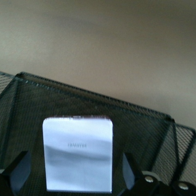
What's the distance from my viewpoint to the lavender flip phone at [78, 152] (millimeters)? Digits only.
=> 164
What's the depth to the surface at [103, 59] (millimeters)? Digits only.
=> 236
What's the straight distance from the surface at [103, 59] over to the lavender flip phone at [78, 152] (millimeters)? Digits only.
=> 138
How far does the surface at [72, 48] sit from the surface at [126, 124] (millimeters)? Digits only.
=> 142
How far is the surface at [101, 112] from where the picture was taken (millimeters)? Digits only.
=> 245
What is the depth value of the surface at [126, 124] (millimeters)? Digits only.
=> 250
